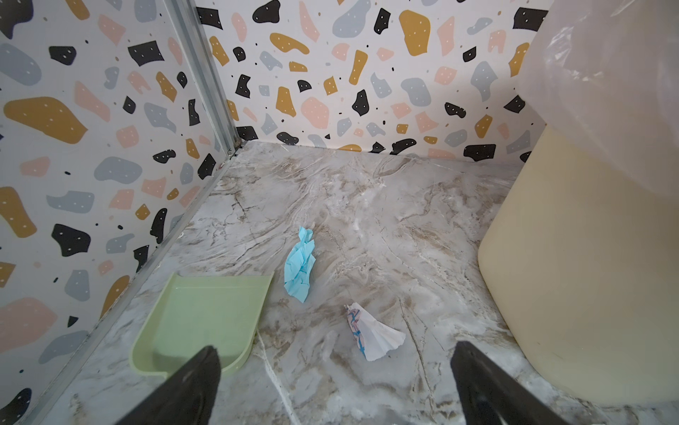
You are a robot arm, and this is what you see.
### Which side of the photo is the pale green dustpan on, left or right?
left

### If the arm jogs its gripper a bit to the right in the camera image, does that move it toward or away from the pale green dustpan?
away from

